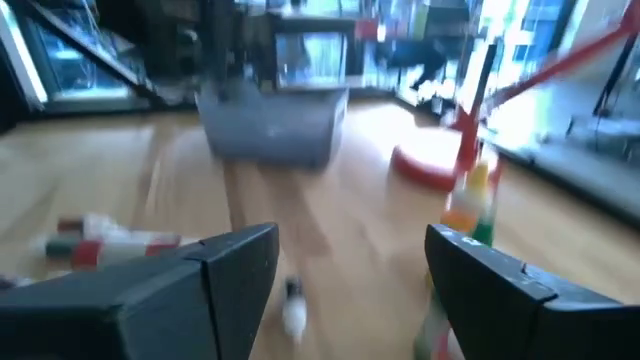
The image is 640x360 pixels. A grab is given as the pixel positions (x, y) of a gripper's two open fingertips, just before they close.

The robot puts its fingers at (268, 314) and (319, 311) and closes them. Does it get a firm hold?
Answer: Yes

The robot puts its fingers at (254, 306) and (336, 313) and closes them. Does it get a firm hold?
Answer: Yes

